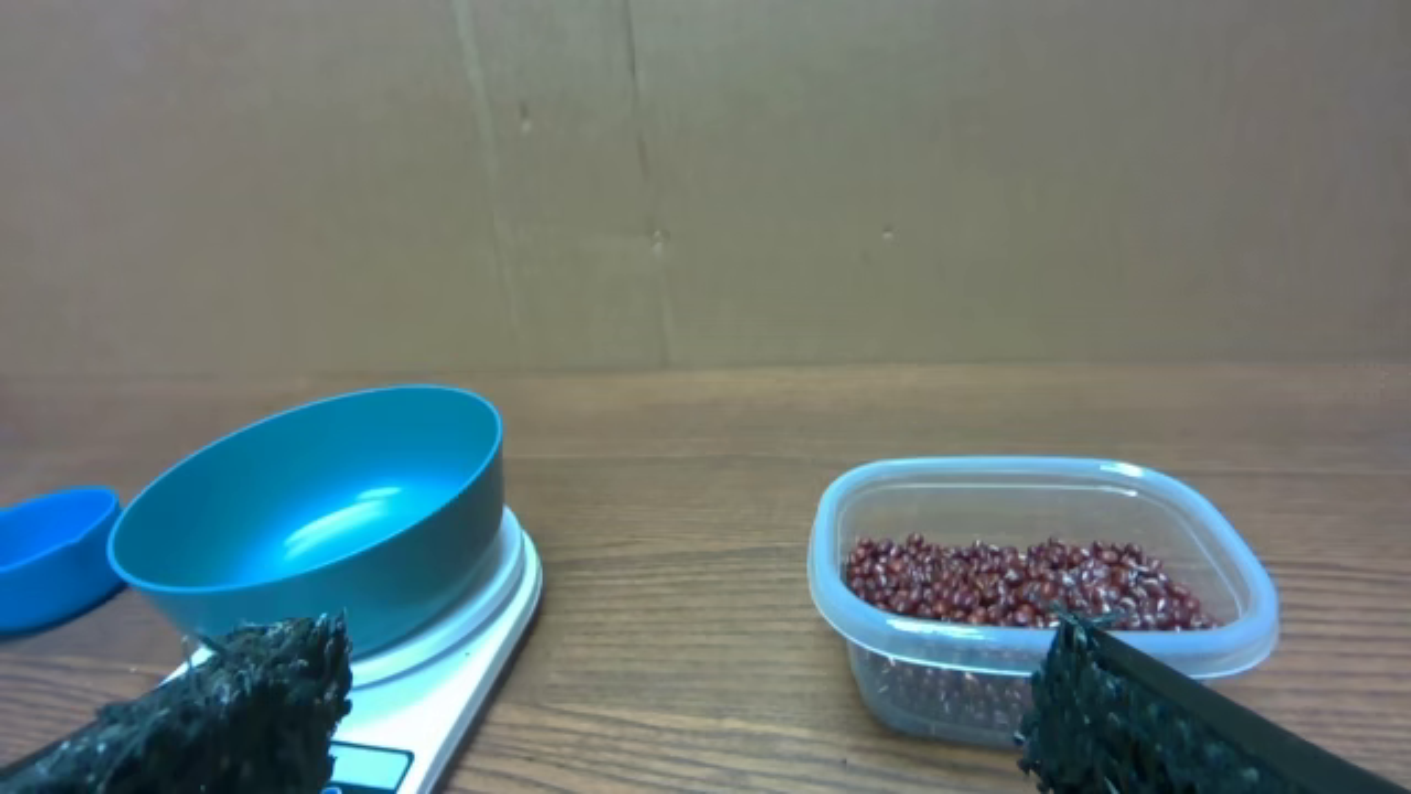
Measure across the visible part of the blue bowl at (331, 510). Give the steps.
Physical size ≈ 16.1 cm
Edge pixels: (122, 520), (499, 520)
Size in pixels = 499 − 122 = 377 px
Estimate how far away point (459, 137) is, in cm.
61.1
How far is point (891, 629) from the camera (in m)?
0.25
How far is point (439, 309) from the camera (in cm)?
68.5
